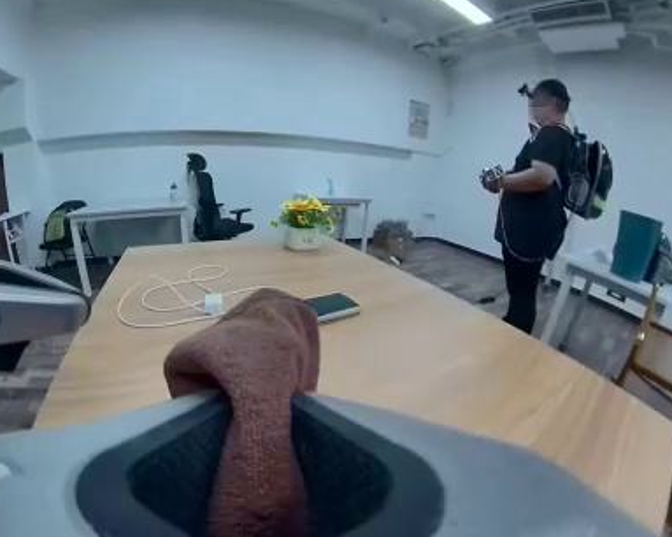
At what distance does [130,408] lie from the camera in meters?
0.224

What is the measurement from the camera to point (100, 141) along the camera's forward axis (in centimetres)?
182.1

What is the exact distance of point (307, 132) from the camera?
296.5 cm

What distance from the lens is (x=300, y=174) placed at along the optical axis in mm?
3122

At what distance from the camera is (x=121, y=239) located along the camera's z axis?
2335 millimetres

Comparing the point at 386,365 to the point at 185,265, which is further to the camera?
the point at 185,265

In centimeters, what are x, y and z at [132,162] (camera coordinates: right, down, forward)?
(-204.0, -111.8, 207.4)

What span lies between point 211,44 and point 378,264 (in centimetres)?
296.8

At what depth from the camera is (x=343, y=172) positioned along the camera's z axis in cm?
342.2

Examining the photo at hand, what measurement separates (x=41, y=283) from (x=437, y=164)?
490.3 centimetres

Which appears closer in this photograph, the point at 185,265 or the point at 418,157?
the point at 185,265

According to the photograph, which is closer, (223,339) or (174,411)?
(174,411)

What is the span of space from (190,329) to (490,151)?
446.0 cm

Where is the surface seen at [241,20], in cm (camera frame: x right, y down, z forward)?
(-85.9, -273.4, 210.2)

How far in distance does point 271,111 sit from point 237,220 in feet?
4.431

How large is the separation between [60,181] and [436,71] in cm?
537.9

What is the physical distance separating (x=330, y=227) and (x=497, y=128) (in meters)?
3.919

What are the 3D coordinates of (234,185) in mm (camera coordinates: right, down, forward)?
(-1117, -952, 2743)

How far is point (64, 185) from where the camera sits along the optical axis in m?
1.725

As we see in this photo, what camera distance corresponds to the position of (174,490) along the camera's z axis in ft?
0.201

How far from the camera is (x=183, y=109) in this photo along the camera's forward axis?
2.149 meters

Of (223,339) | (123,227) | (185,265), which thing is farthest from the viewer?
(123,227)

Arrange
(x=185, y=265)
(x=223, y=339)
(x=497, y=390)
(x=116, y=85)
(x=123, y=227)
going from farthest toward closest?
1. (x=123, y=227)
2. (x=116, y=85)
3. (x=185, y=265)
4. (x=497, y=390)
5. (x=223, y=339)
